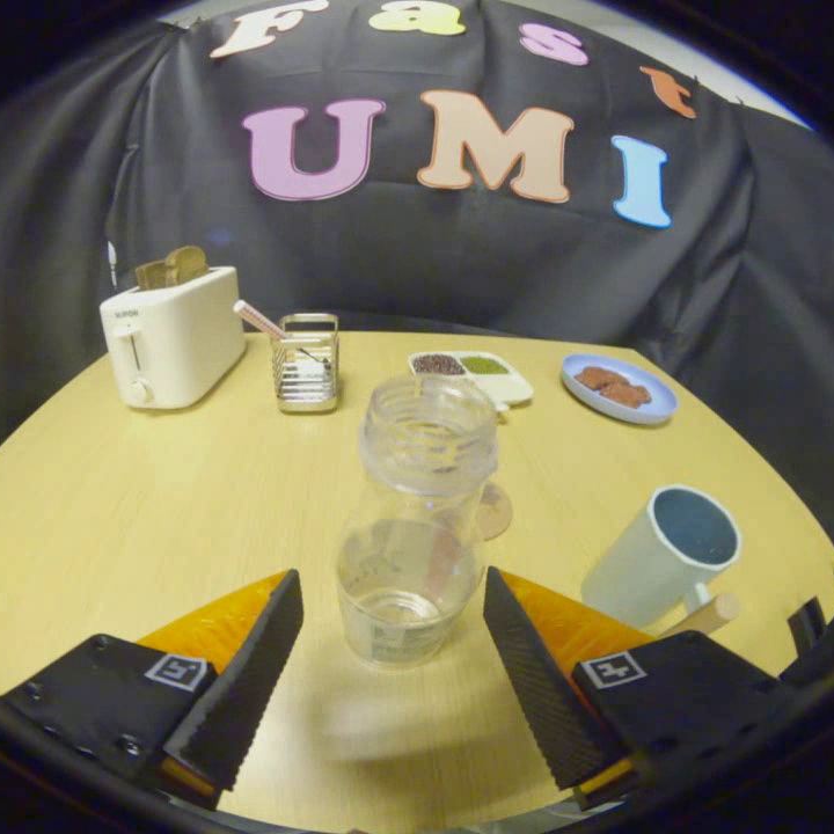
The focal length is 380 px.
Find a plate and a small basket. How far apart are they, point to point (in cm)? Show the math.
Plate: pixel (660, 407), depth ≈ 47.6 cm
Small basket: pixel (306, 355), depth ≈ 37.3 cm
Offset across the image ≈ 48.5 cm
Depth offset = 47.6 - 37.3 = 10.3 cm
Straight-line distance = √(offset across the image² + depth offset²) = √(48.5² + 10.3²) = 49.6 cm
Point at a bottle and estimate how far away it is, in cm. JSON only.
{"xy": [409, 571], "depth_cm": 12.0}
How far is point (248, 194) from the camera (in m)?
0.563
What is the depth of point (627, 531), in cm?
19.3
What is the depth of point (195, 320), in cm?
35.7
